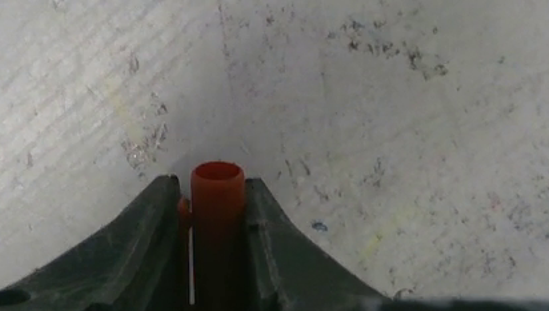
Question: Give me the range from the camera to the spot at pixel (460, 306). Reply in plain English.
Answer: Along the camera's viewing axis, the spot at pixel (460, 306) is 35 millimeters out.

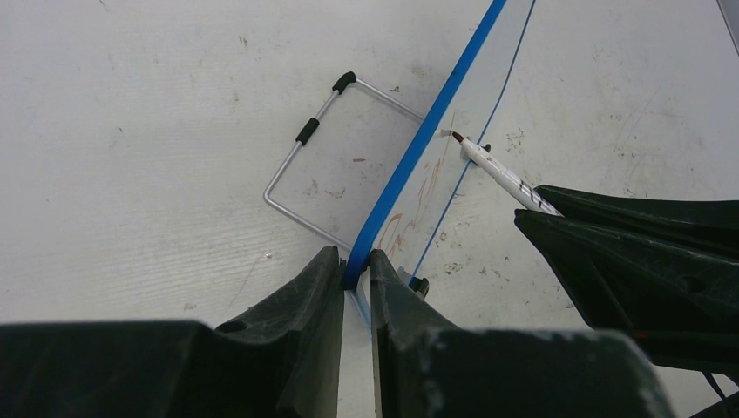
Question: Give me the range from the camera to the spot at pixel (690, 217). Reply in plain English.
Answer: Along the camera's viewing axis, the spot at pixel (690, 217) is 174 millimeters out.

